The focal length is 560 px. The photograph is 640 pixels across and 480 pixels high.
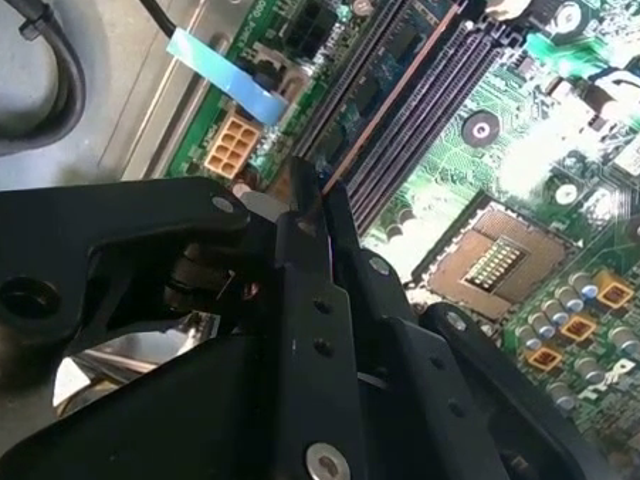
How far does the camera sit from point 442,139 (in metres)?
0.179

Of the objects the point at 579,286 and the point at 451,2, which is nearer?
the point at 451,2

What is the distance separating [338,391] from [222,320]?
0.040 metres

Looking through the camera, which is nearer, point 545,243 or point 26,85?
point 26,85

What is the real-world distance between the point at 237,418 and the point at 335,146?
0.113m

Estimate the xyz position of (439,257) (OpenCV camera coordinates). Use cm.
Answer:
(4.2, 0.6, 20.2)

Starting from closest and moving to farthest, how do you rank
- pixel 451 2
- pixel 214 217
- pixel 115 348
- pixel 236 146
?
pixel 214 217 → pixel 451 2 → pixel 236 146 → pixel 115 348

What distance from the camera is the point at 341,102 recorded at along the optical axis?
165 mm

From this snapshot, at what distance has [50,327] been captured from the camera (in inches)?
2.58

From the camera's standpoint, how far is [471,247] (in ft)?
0.657

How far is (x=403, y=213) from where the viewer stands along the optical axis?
0.193 metres

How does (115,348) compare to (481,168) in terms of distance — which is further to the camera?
(115,348)

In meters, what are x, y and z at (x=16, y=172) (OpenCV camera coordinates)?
(-0.107, -0.024, 0.190)

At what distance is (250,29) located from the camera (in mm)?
156

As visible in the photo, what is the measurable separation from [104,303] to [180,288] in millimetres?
18

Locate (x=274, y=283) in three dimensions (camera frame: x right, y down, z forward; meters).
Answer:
(-0.008, 0.007, 0.097)

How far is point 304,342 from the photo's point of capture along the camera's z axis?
81 mm

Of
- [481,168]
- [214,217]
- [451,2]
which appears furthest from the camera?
[481,168]

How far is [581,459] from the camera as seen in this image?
92 millimetres

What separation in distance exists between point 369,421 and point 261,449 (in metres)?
0.022

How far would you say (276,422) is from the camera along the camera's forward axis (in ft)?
0.217

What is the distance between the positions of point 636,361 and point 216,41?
0.209 meters

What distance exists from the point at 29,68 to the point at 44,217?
118 millimetres
